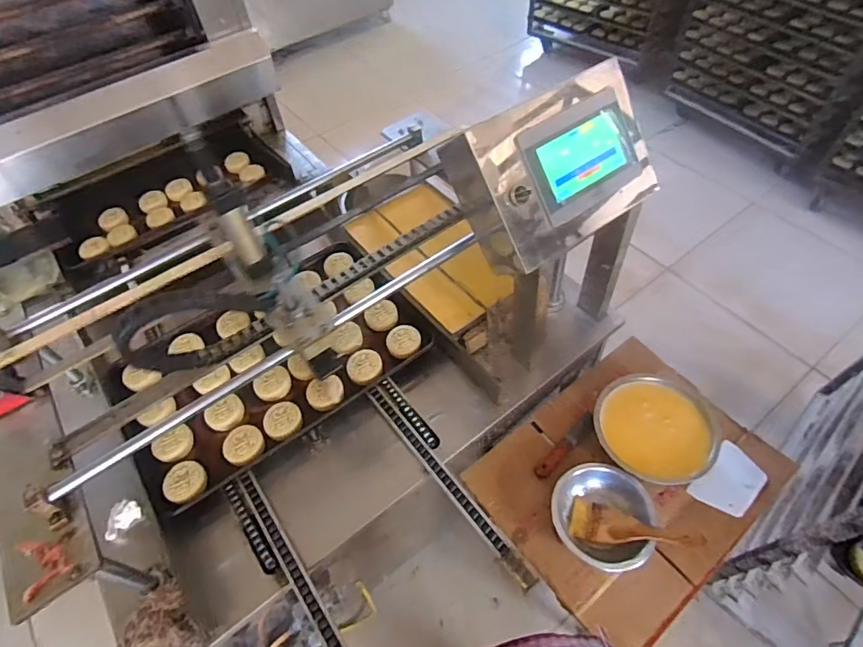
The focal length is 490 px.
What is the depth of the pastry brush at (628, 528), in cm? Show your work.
Edges: (571, 505), (701, 545)
Physical size parallel to the image plane ≈ 24.6 cm
Size in the image = √((701 - 571)² + (545 - 505)²) = 136 px
Depth = focal length · physical size / size in the image = 490 · 24.6 / 136 = 88.6 cm
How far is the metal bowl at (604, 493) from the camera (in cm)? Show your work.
Edges: (605, 464), (605, 572)
Physical size parallel to the image plane ≈ 20.4 cm
Size in the image = 572 - 464 = 108 px
Depth = focal length · physical size / size in the image = 490 · 20.4 / 108 = 92.6 cm
